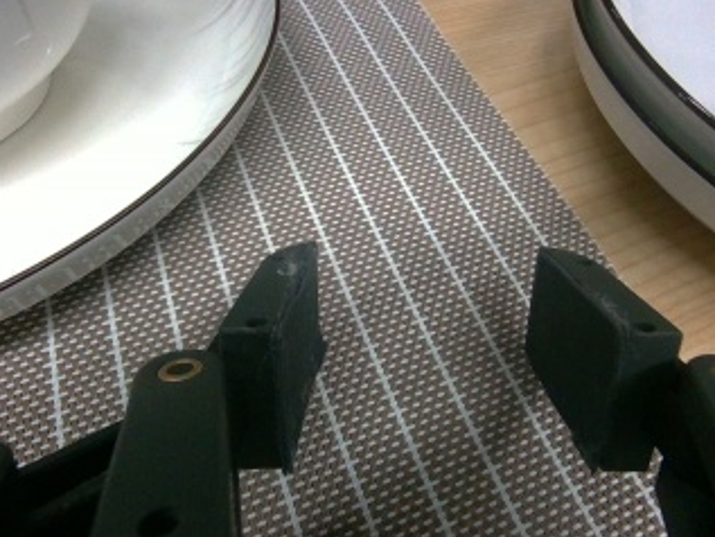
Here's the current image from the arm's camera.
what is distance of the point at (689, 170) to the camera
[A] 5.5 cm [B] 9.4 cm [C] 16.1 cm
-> [B]
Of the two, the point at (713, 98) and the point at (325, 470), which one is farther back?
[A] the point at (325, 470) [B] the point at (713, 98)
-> [B]
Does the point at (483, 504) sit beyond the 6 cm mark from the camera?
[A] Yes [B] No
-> [A]
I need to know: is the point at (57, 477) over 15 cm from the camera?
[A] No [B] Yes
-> [A]
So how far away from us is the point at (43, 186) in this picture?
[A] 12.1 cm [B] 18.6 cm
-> [A]
